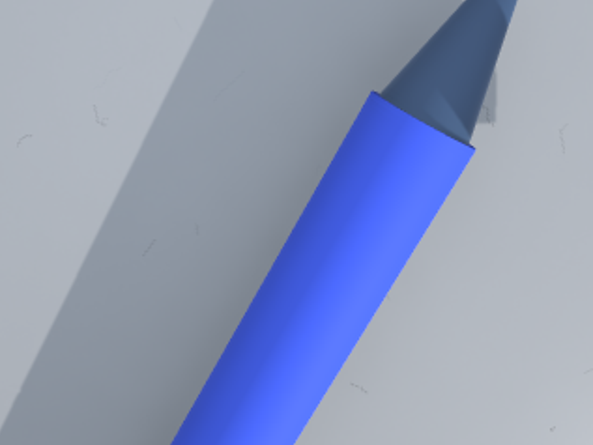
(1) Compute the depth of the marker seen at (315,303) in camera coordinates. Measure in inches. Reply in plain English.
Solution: Depth: 3.4 in.
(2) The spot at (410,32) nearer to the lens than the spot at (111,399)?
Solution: Yes.
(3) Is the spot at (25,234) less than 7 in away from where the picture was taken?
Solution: Yes.
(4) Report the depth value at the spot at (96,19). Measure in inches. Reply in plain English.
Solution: The spot at (96,19) sits about 3.6 in away.
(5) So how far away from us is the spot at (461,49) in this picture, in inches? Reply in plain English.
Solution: Somewhere near 3.1 in.
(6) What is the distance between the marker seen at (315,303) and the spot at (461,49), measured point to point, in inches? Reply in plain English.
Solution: 1.5 in
